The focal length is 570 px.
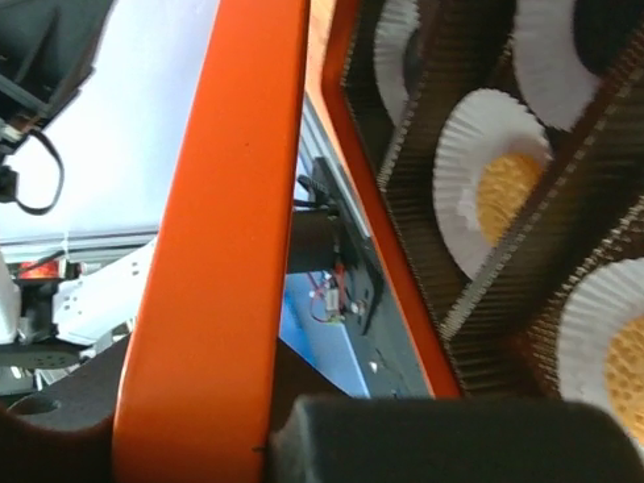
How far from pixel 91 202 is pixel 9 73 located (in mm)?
585

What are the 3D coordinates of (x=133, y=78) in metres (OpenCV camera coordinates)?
(-0.250, -0.217, 0.718)

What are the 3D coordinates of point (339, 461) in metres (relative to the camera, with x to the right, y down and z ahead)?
(0.001, 0.012, 0.032)

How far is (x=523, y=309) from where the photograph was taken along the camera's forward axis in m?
0.280

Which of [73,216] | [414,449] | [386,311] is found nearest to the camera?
[414,449]

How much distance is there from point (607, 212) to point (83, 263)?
0.813 metres

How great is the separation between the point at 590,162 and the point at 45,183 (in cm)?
75.8

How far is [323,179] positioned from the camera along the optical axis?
595mm

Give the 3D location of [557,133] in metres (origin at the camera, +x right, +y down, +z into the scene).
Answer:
(0.094, -0.044, 0.246)

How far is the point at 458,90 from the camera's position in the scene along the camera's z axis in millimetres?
300

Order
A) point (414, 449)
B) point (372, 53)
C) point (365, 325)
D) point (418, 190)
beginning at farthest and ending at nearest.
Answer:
point (365, 325) → point (372, 53) → point (418, 190) → point (414, 449)

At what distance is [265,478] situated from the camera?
0.102 feet

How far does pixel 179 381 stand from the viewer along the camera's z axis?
6.4cm

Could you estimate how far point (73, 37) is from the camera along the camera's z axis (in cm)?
27.8

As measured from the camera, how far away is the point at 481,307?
272 mm

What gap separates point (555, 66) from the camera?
242mm

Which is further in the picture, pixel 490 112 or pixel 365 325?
pixel 365 325

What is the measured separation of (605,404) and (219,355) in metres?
0.216

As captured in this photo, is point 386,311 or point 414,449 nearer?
point 414,449

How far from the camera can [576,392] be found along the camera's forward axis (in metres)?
0.254

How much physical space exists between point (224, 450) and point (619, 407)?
0.739 ft

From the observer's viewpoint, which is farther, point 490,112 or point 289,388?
point 490,112
